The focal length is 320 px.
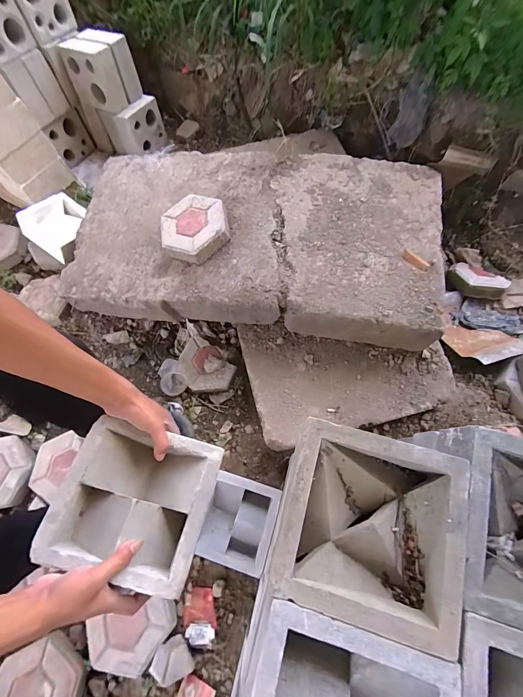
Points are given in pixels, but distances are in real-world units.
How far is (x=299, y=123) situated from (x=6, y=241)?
131.9 centimetres

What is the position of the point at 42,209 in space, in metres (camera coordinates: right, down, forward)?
(-0.823, -0.523, 1.193)

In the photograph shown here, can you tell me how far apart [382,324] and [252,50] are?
1256 mm

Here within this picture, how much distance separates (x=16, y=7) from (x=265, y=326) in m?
1.362

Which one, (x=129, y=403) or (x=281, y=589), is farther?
(x=129, y=403)

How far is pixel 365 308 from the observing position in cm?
84.8

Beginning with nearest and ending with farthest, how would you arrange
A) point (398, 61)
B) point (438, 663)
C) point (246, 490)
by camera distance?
point (438, 663)
point (246, 490)
point (398, 61)

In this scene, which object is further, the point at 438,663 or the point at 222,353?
the point at 222,353

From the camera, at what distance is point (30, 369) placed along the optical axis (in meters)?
0.397

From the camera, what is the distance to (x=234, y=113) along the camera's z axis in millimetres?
1451

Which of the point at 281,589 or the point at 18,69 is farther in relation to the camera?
the point at 18,69

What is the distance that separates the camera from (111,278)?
101.7 centimetres

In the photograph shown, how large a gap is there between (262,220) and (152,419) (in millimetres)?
716

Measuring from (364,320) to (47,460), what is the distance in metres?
1.001

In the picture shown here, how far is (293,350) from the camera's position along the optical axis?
3.245 ft

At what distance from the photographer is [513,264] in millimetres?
1186

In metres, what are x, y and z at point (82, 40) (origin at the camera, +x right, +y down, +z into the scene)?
(-0.680, -1.173, 1.204)

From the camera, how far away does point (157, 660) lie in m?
0.731

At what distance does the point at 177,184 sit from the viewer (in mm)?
1055

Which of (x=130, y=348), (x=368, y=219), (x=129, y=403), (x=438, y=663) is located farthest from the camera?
(x=130, y=348)

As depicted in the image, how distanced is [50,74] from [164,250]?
3.088 feet

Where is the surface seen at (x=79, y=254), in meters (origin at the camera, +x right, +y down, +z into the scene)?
(-0.619, -0.320, 1.077)

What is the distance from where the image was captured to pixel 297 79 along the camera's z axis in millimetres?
1254
